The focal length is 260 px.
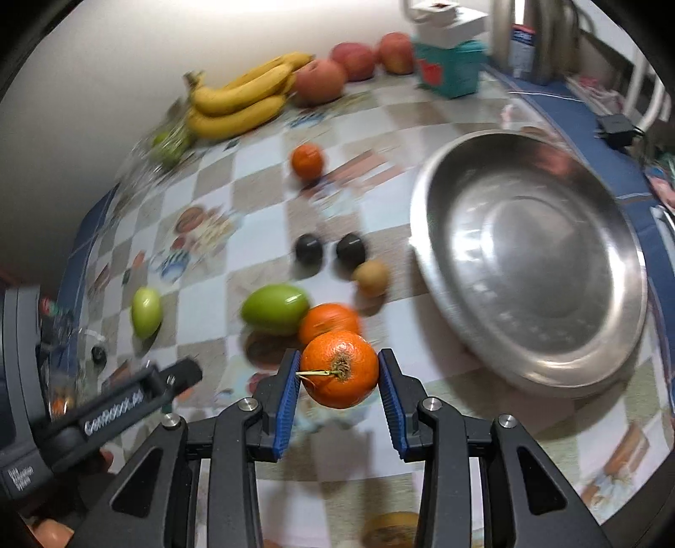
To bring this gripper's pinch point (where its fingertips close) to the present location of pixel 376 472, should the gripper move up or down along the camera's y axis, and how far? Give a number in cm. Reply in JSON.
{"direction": "down", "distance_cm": 8.9}

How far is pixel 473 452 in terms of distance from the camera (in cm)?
6.2

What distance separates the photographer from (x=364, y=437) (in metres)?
0.16

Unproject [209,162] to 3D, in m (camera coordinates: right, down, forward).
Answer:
(-0.183, -0.184, 0.309)

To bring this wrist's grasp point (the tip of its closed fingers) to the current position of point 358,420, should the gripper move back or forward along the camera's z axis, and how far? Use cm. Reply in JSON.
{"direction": "forward", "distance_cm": 3.2}

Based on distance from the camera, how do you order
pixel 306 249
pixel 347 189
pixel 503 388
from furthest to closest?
pixel 347 189 > pixel 306 249 > pixel 503 388

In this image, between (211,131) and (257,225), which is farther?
(211,131)

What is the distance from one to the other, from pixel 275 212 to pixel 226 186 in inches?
3.74

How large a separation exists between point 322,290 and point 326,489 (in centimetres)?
15.4

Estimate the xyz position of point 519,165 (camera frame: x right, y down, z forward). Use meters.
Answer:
(0.182, -0.124, 0.188)

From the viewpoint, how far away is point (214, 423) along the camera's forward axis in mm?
70

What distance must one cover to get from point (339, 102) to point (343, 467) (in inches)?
16.10

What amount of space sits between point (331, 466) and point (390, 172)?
0.830ft

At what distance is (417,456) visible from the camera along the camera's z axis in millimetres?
62

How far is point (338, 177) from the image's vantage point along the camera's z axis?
238mm

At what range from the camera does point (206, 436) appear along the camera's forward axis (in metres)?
0.06

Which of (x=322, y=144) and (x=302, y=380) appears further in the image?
(x=322, y=144)

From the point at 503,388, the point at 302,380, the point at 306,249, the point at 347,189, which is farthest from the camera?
the point at 347,189

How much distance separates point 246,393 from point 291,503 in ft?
0.32

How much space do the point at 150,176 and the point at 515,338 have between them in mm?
593

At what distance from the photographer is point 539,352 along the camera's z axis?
142 mm

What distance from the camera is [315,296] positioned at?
201 millimetres

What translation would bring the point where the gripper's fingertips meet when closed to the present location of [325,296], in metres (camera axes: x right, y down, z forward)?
(-0.009, -0.031, 0.070)

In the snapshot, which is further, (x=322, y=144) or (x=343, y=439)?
(x=322, y=144)

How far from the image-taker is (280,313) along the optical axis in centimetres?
16.9

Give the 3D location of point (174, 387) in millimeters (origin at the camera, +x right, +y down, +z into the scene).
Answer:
(-95, 57, 123)

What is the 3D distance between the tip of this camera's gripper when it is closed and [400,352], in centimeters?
6.1
